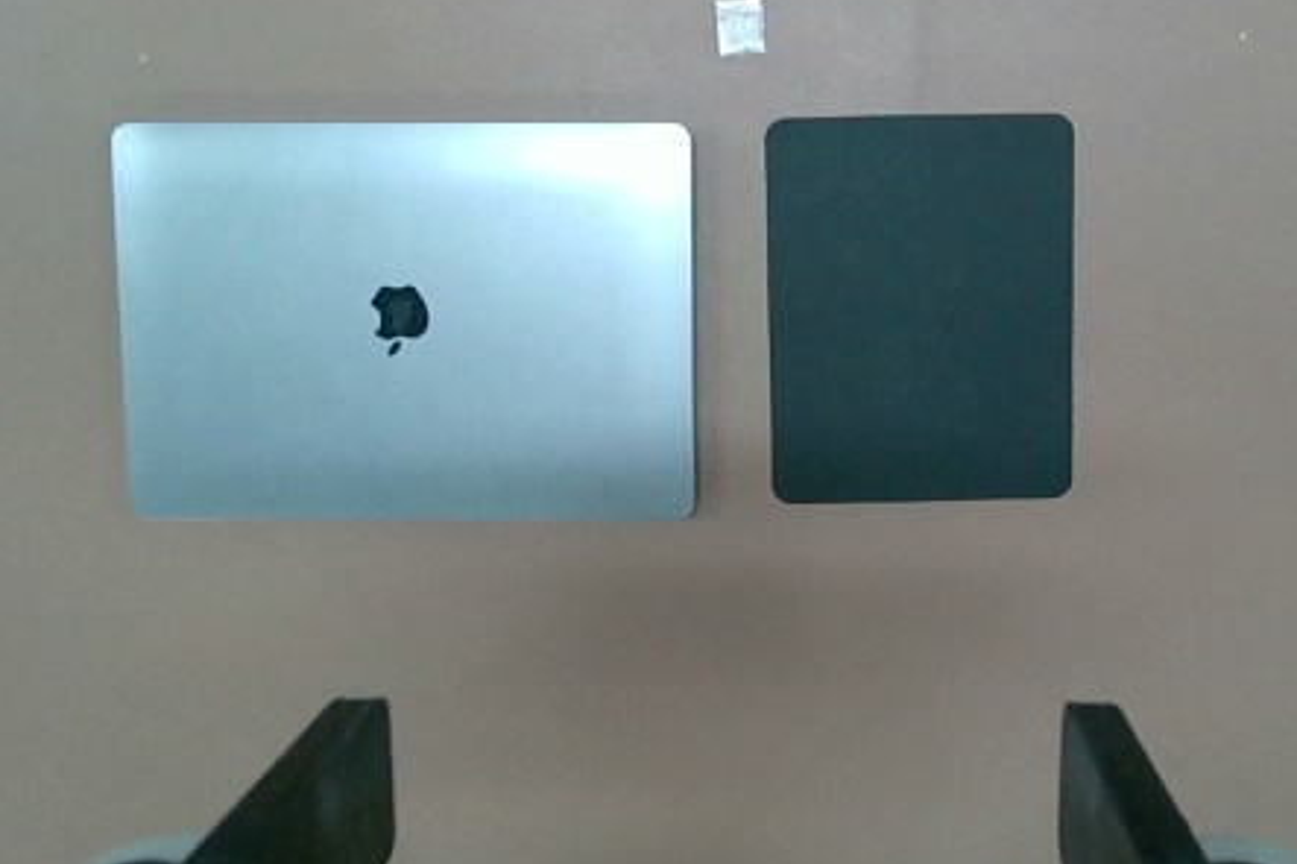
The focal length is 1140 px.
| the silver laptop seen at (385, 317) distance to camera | 60 centimeters |
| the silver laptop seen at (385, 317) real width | 21 centimeters |
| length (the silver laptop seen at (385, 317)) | 30 centimeters |
